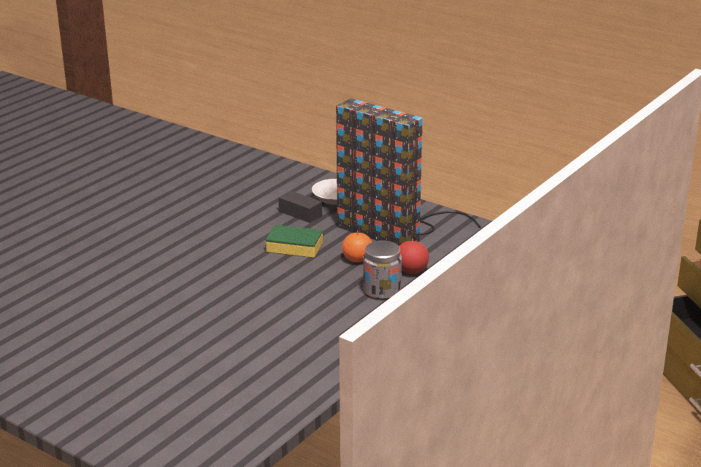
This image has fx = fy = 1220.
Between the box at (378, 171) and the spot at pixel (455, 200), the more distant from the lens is the spot at pixel (455, 200).
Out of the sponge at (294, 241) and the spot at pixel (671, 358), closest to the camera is the sponge at (294, 241).
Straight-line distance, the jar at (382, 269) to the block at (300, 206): 40 cm.
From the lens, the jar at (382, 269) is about 241 cm away.
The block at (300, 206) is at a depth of 274 cm.
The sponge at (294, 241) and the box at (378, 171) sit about 23 cm from each other.
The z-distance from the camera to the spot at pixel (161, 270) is 255 cm.
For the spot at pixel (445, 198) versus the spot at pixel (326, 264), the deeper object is the spot at pixel (445, 198).
